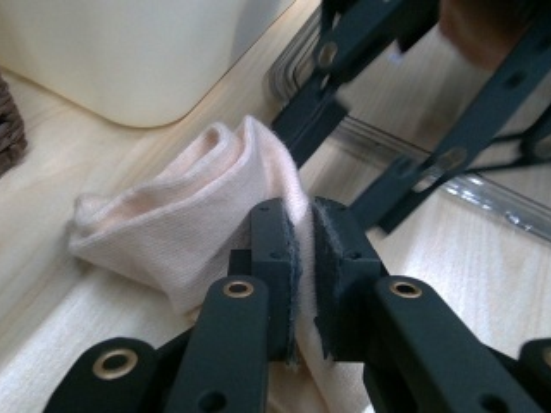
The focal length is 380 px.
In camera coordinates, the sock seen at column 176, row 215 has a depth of eight centimetres.
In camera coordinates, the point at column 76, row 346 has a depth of eleven centimetres.
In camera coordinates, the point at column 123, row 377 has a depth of five centimetres.
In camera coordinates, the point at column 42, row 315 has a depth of eleven centimetres.
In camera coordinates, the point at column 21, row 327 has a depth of eleven centimetres.
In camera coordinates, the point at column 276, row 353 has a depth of seven centimetres.
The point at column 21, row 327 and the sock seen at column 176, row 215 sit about seven centimetres from each other.
